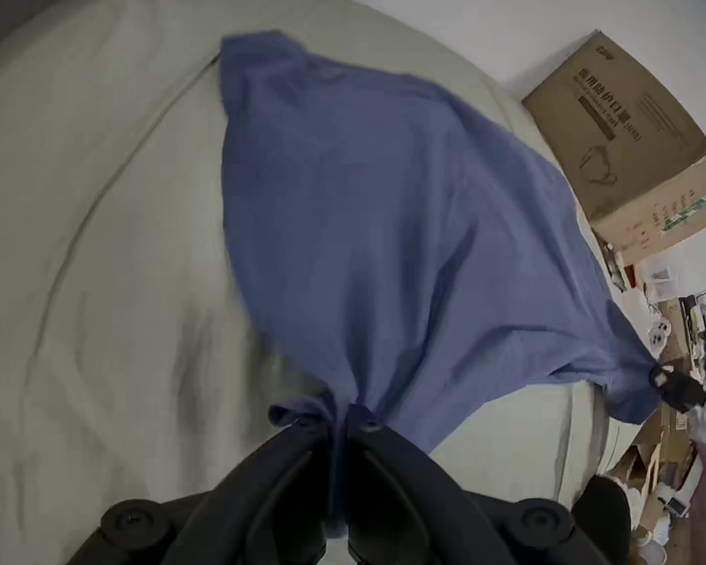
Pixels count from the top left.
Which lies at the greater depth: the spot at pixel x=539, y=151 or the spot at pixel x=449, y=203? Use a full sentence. Between the spot at pixel x=449, y=203 and the spot at pixel x=539, y=151, the one that lies farther from the camera is the spot at pixel x=539, y=151.
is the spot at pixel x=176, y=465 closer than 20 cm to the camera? yes
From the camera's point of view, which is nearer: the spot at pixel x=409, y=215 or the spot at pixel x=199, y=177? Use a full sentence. Comparing how far the spot at pixel x=409, y=215 and the spot at pixel x=199, y=177 are from the camera, the nearer is the spot at pixel x=199, y=177.
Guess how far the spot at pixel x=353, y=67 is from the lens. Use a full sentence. The camera depth at the spot at pixel x=353, y=67 is 29.4 cm.
